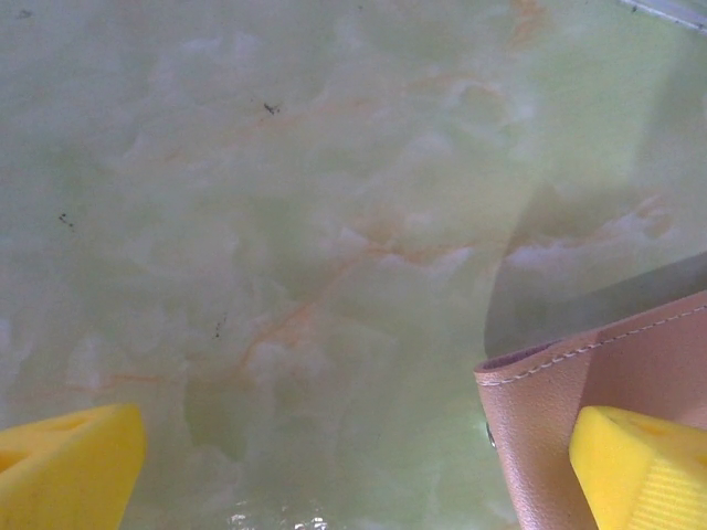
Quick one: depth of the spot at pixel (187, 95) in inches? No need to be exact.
Roughly 4 inches.

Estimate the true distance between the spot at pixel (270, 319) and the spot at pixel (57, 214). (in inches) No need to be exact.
Roughly 2 inches.

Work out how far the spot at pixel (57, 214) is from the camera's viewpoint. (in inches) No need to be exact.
Roughly 4 inches.

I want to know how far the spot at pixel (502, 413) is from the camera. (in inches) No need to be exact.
Roughly 4 inches.

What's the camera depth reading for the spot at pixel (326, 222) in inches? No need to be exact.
Roughly 4 inches.

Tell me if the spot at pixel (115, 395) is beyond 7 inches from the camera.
No.

